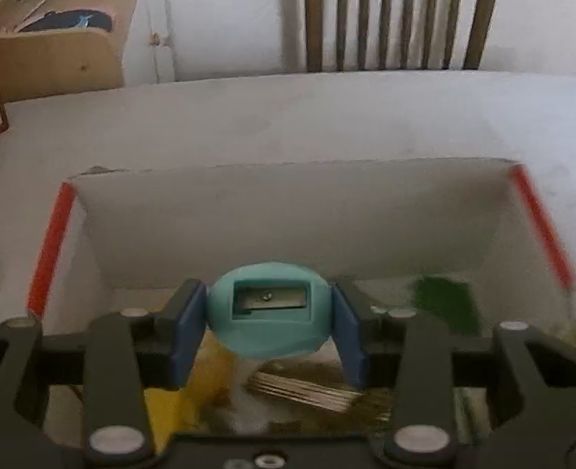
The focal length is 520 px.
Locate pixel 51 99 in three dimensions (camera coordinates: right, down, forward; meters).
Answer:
(-0.257, -0.141, 0.505)

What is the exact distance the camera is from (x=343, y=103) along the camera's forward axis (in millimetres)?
498

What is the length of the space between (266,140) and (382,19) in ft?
2.368

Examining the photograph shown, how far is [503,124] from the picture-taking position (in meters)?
0.481

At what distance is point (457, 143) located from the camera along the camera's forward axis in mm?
460

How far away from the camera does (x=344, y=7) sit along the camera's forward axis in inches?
39.04

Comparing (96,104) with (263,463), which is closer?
(263,463)

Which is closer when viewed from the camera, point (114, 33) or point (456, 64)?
point (114, 33)

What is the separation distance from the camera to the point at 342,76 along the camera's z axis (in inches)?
20.88

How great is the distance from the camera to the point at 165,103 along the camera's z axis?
0.501m

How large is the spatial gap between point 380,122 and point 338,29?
2.093ft

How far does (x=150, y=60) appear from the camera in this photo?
2.528 ft

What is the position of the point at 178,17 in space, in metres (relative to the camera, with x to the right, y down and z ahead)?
(-0.245, -0.482, 1.067)

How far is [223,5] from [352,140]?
0.761 m

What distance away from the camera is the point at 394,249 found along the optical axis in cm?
33.6

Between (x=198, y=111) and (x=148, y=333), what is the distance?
16.36 inches

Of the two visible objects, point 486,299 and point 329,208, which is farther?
point 486,299

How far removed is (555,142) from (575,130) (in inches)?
1.54

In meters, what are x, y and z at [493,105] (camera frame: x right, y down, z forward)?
(0.216, -0.130, 0.501)

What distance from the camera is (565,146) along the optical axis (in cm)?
46.1

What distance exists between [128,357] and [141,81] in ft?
2.167

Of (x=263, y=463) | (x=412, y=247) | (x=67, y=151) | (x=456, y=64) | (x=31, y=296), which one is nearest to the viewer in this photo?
(x=263, y=463)

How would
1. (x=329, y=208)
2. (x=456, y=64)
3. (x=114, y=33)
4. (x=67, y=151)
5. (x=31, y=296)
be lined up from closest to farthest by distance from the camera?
1. (x=31, y=296)
2. (x=329, y=208)
3. (x=67, y=151)
4. (x=114, y=33)
5. (x=456, y=64)
